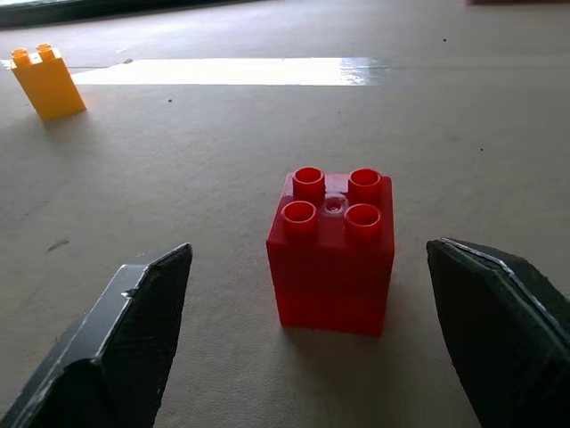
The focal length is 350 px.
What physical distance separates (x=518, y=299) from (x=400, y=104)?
6.53 inches

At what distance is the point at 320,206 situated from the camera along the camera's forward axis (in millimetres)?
100

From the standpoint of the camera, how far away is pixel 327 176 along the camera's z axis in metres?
0.111

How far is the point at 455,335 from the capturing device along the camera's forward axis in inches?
3.24

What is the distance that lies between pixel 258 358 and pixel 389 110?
158mm

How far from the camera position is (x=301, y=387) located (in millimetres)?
94

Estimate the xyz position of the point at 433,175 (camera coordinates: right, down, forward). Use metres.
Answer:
(0.067, -0.018, 0.154)

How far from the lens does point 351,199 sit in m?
0.101

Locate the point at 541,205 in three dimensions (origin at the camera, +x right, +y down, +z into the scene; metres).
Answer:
(0.099, -0.004, 0.132)

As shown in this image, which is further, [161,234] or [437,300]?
[161,234]

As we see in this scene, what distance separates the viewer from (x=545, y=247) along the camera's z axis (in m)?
0.117

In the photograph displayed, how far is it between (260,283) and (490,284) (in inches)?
2.83

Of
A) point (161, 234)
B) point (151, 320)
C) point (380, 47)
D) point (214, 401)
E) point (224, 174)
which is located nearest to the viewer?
point (151, 320)

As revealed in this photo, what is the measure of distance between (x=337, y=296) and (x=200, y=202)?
0.085m

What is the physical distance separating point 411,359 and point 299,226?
4.8 centimetres

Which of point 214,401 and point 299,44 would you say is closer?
point 214,401

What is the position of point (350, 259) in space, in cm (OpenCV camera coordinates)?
(1.8, 1.1, 8.7)

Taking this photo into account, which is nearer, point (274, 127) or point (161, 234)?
point (161, 234)

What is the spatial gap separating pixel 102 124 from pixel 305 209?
199 mm

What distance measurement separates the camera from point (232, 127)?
21.1cm

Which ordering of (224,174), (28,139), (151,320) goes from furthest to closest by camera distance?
(28,139) → (224,174) → (151,320)

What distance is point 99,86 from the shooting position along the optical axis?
0.974 ft

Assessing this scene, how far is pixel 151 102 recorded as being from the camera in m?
0.254
